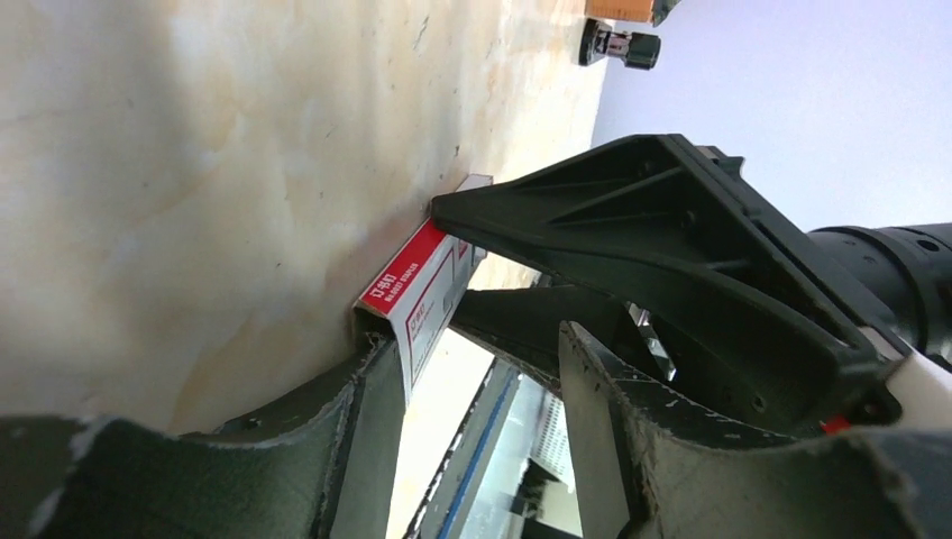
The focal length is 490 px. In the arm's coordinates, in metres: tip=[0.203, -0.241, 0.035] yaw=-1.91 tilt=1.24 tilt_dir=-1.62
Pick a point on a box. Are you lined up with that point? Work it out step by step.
Box: pixel (408, 302)
Going straight down, the gripper lands at: (483, 332)
Error right in the image ≈ -0.012 m
Error up in the image ≈ 0.015 m
Image right, in the arm's axes = (cos(yaw), sin(yaw)) = (cos(-1.91), sin(-1.91)) = (-0.333, -0.943)
Image up, in the arm's axes = (-sin(yaw), cos(yaw)) = (0.943, -0.333)
Move = error right · image right + error up · image up = -0.012 · (-0.333, -0.943) + 0.015 · (0.943, -0.333) = (0.018, 0.006) m
New position = tip + move = (0.203, -0.241) + (0.018, 0.006) = (0.221, -0.235) m
Distance to move = √(0.018² + 0.006²) = 0.019 m
Lined up (within 0.02 m)? 0.019 < 0.02, so yes
